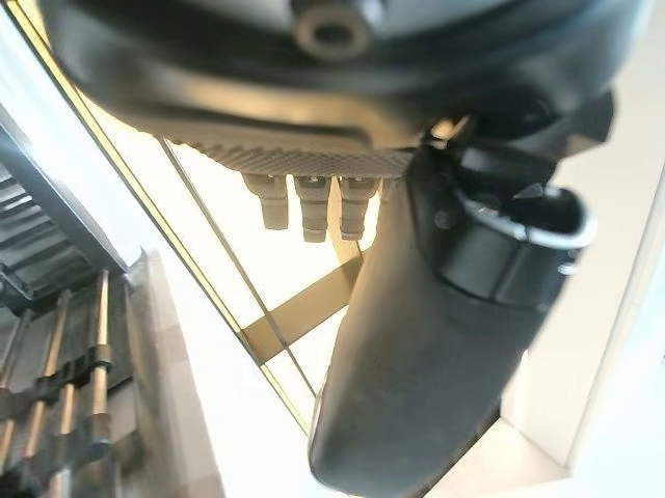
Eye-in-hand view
- depth from camera for the point at column 407, row 126
Measure in centimetres. No need to be exact. Don't use digits.
- five centimetres
- Ranking the point at column 406, row 450 and the point at column 462, row 123 by distance from the camera, which comes out farther?
- the point at column 406, row 450
- need distance the point at column 212, row 131 to the point at column 462, row 123
Measure in centimetres. No need to be exact. Don't use digits.
- five centimetres
- Is the point at column 380, row 430 in front of the point at column 76, row 51, as seen from the camera?
- no
